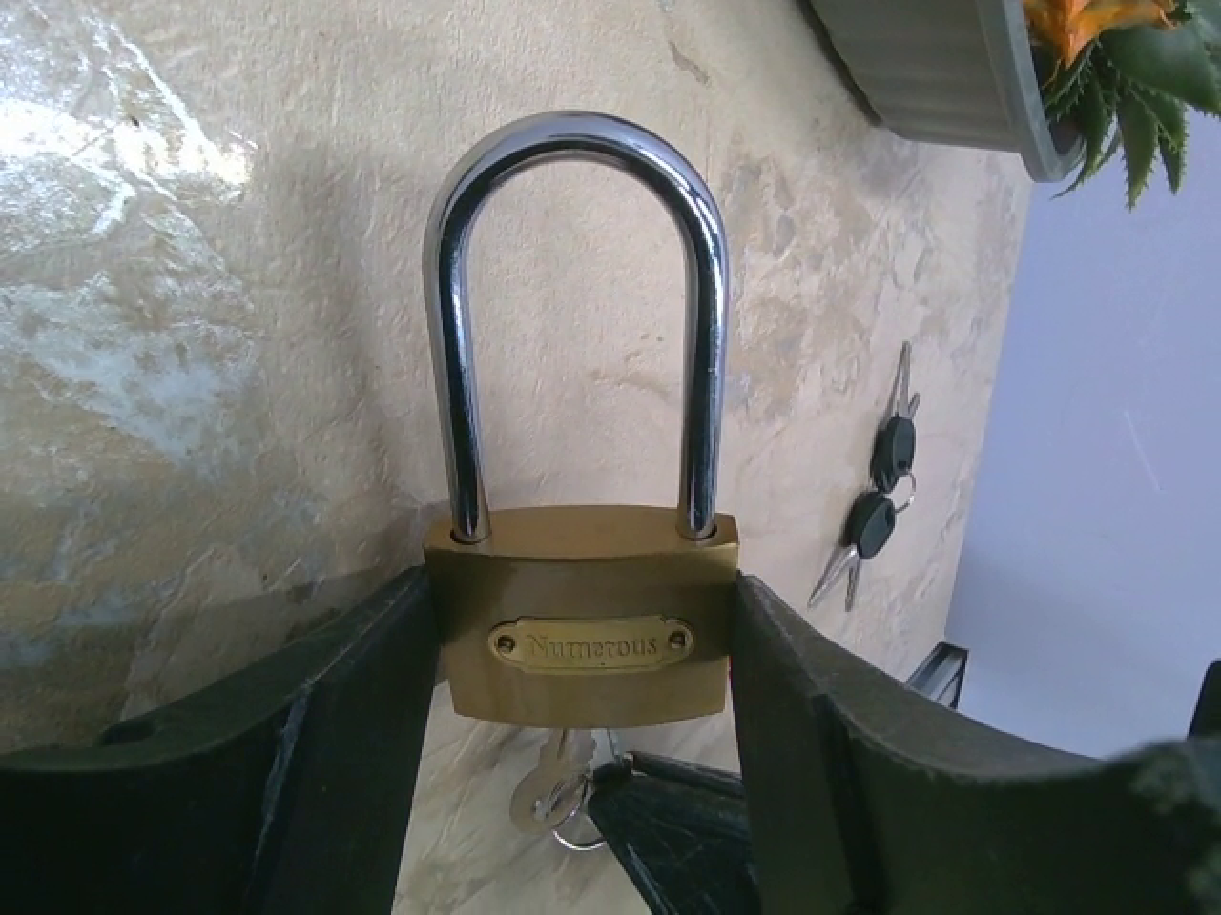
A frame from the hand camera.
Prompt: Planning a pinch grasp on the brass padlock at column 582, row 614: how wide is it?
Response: Looks like 0.046 m.

